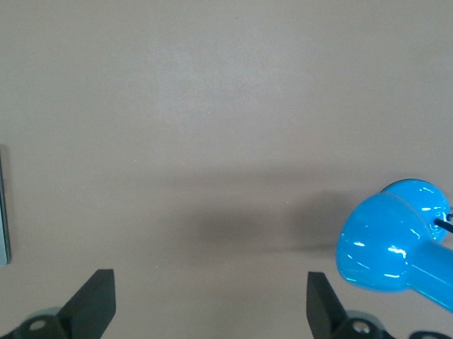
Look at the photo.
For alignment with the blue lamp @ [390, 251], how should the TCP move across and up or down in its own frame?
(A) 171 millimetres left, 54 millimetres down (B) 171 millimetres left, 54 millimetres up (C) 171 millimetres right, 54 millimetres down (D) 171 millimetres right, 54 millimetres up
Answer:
C
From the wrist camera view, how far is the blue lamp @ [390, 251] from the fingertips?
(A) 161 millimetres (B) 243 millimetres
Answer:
B
